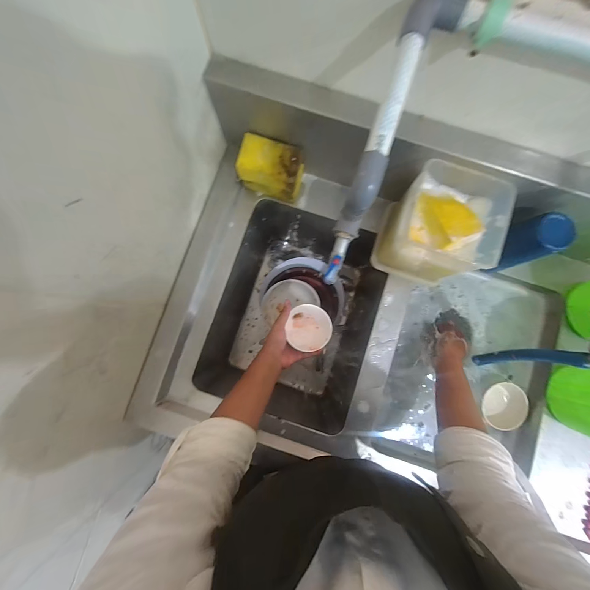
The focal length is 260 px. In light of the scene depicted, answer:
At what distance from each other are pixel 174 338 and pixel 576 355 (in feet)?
2.061

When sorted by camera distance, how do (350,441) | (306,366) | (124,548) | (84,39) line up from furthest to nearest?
(306,366)
(350,441)
(84,39)
(124,548)

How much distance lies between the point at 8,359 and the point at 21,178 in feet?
0.531

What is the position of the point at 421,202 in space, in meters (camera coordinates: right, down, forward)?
(0.203, -0.149, 0.418)

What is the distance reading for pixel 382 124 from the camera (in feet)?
0.814

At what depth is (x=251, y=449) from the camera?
0.392 metres

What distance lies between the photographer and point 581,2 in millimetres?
228

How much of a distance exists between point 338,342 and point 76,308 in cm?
62.7

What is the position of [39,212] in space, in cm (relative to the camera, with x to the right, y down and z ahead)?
(-22.1, -7.2, 22.5)

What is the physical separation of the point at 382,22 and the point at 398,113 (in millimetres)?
134

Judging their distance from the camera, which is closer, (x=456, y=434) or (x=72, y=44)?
(x=72, y=44)

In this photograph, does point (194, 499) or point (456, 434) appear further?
point (456, 434)

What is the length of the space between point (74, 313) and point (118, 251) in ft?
0.283

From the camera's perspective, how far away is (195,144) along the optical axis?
41.7 centimetres

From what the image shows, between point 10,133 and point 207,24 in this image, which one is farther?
point 207,24

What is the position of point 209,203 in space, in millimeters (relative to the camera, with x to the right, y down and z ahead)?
(-172, -182, 519)

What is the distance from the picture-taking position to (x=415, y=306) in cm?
56.2

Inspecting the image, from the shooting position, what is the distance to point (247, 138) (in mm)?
454

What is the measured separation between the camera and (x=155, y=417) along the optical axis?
19.34 inches

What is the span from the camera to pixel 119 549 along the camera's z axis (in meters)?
0.210

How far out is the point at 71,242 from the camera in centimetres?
26.3

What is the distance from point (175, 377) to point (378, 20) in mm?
605

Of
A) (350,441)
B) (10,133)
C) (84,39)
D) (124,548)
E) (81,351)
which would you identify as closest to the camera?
(10,133)
